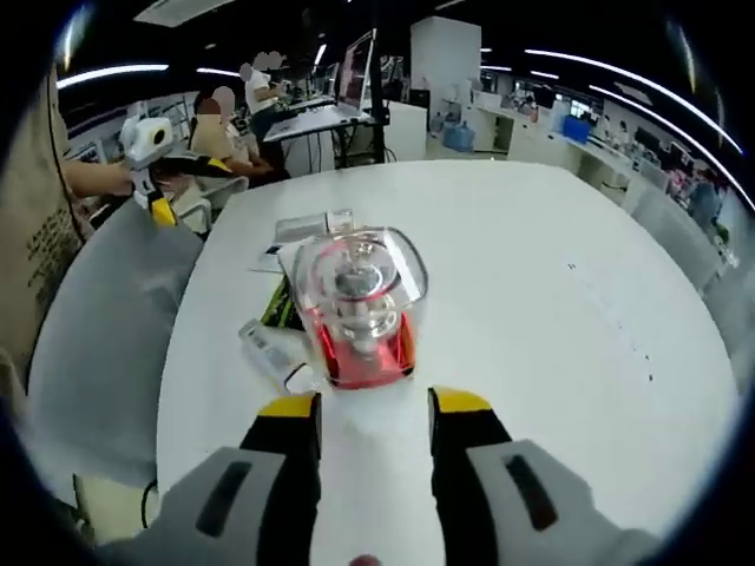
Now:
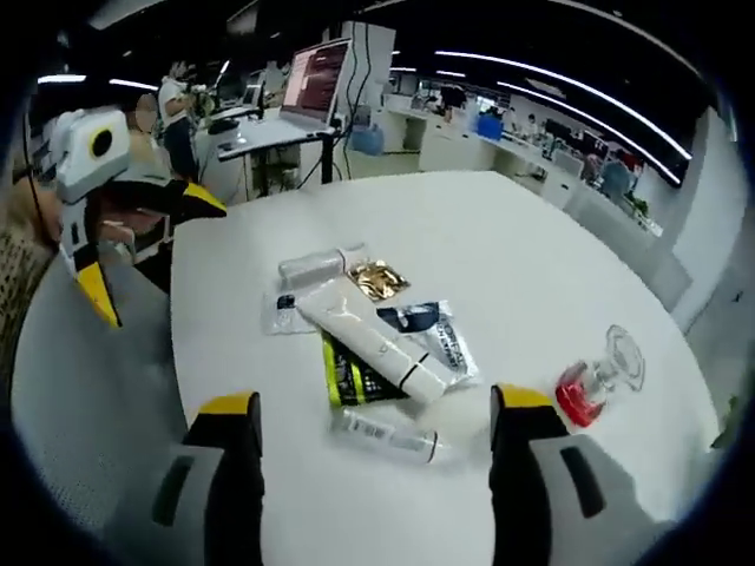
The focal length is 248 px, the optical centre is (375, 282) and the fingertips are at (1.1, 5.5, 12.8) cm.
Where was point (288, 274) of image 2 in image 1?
[278, 229]
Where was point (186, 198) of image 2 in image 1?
[210, 167]
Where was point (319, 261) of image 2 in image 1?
[309, 221]
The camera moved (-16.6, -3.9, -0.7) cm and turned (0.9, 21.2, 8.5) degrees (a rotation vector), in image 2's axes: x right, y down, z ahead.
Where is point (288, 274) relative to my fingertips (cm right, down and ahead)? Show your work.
In image 1: (278, 229)
Lens distortion: small
Corrected for the turn = (278, 229) rotated by (-0.9, -21.2, -8.5) degrees = (139, 246)
Disparity in x = 139 - 288 = -149 px
Pixels from centre = 139 - 375 = -236 px
Depth = (focal length * move right - pixels from centre * move ahead) / disparity = (248 * (-16.6) - (-236) * (-0.7)) / (-149) = (-4116.8 - 165.2) / (-149) = -4282 / (-149) = 28.7 cm
Right of the camera ≈ -10.5 cm
Down from the camera ≈ -1.0 cm
From the fingertips = (right, down, depth) - fingertips = (-10.5, -1.0, 28.7) - (1.1, 5.5, 12.8) = (-11.6, -6.5, 15.9) cm
Would closing now pinch that exact spot? no
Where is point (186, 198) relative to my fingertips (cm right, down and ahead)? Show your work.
In image 1: (210, 167)
Lens distortion: too large to triangulate
Depth ≈ 16.5 cm
Right of the camera ≈ -16.8 cm
Down from the camera ≈ -7.5 cm
From the fingertips = (right, down, depth) - fingertips = (-16.8, -7.5, 16.5) - (1.1, 5.5, 12.8) = (-17.9, -13.0, 3.7) cm
Would closing now pinch that exact spot? no
